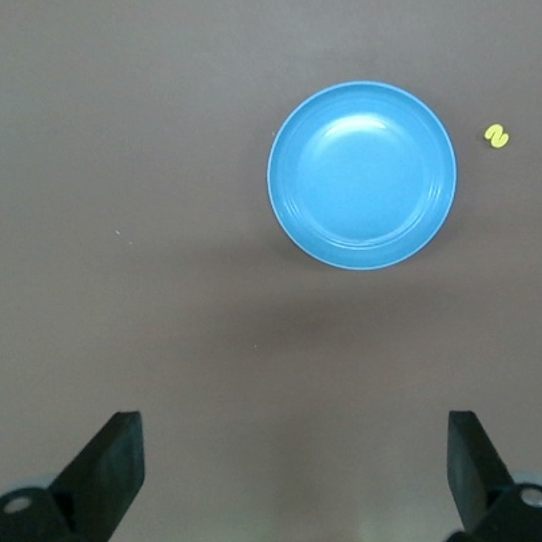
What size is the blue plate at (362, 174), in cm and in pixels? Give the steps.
Actual span ≈ 19.7 cm
Opposite edges: (361, 82), (361, 270)
Span in the image = 270 - 82 = 188 px
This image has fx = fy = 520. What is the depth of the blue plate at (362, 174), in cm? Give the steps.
Depth = focal length × actual span / span in the image = 520 × 19.7 / 188 = 54.5 cm
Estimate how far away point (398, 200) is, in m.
0.56
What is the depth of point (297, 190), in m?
0.55
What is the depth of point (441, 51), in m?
0.54
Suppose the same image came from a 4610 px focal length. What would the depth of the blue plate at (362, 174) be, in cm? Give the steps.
Depth = focal length × actual span / span in the image = 4610 × 19.7 / 188 = 483.1 cm
